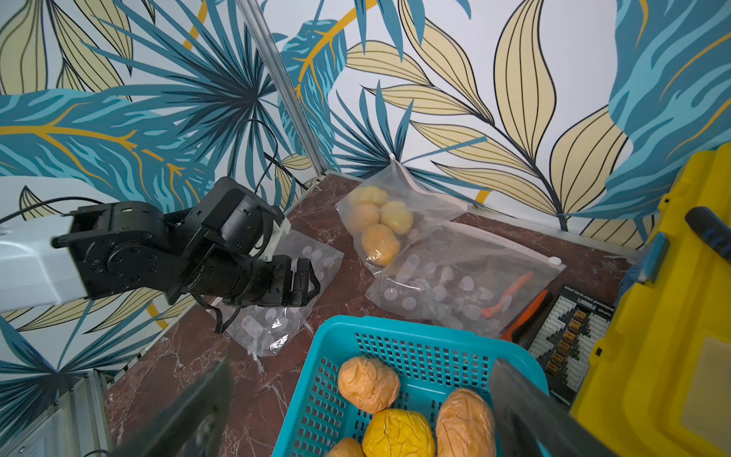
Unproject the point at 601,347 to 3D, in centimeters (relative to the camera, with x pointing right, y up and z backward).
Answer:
(21.4, -10.0, -22.6)

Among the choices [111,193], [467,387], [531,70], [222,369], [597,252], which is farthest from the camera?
[111,193]

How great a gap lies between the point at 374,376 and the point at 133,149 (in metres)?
0.60

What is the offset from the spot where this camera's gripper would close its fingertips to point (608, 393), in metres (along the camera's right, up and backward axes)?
(0.184, -0.065, -0.094)

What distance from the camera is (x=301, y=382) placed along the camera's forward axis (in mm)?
315

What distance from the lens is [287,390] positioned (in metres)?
0.42

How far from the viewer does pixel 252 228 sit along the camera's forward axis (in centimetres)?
28.7

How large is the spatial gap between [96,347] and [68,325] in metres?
0.08

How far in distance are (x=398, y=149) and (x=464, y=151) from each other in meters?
0.16

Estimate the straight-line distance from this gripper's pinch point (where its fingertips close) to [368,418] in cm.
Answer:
33.2

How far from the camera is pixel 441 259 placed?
49.4cm

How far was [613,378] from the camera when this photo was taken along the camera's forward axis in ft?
0.64

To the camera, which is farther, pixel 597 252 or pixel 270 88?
pixel 270 88

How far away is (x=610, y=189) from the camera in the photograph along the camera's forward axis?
39.5cm

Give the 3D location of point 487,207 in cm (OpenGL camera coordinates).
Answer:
(27.9, 3.6, -55.6)

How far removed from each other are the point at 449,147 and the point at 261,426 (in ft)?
1.86

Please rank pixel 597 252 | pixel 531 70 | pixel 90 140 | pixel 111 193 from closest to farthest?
pixel 531 70 → pixel 597 252 → pixel 90 140 → pixel 111 193

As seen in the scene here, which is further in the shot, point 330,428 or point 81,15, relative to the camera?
point 81,15

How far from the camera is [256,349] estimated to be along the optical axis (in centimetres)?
48.6

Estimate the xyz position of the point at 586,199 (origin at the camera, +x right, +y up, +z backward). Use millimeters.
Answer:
(377, 40, -425)

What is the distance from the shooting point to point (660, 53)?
284 mm

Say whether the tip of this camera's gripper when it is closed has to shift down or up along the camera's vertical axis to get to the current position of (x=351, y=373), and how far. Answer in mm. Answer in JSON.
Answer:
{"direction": "down", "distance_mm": 128}

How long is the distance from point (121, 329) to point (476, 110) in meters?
0.86

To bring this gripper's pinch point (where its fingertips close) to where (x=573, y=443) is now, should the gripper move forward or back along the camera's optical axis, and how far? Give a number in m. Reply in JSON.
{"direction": "back", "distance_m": 0.035}

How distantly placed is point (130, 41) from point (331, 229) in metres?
0.51

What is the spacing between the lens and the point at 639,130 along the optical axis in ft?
1.09

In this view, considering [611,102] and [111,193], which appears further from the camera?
[111,193]
